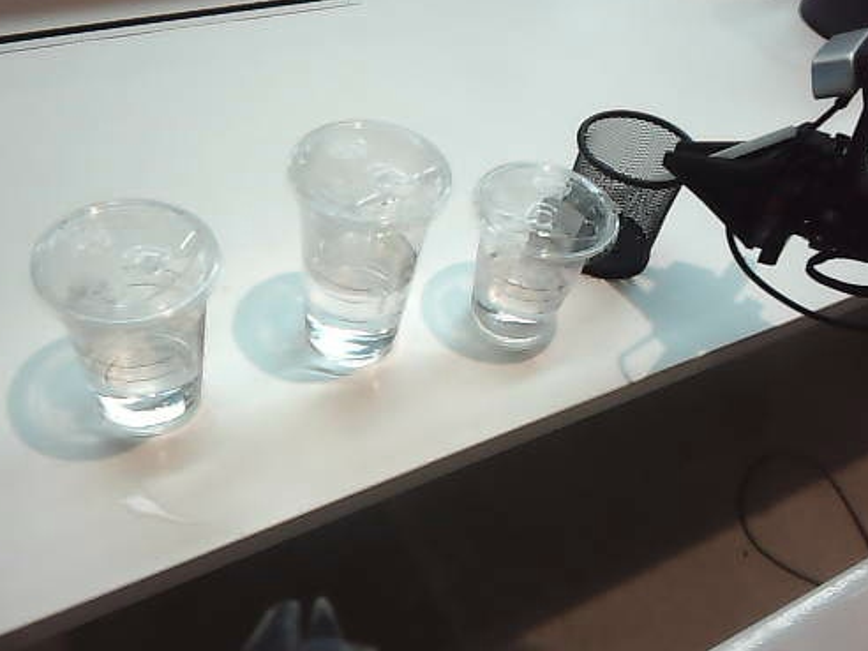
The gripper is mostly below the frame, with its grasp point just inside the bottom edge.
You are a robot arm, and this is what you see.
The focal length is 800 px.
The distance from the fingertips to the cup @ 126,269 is 36.0 cm.
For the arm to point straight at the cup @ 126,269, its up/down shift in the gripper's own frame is 10.5 cm down.
